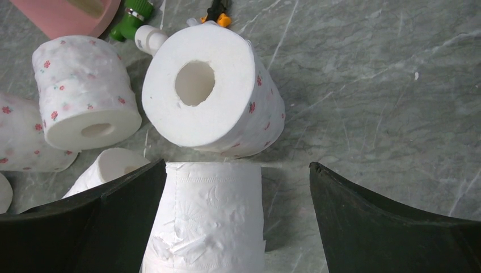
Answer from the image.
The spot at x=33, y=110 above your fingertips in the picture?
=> yes
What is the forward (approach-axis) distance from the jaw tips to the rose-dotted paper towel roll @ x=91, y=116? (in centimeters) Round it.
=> 12
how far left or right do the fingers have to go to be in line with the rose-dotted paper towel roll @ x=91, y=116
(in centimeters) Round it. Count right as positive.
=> -18
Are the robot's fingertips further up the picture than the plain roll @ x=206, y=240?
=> yes
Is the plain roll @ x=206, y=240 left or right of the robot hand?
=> left
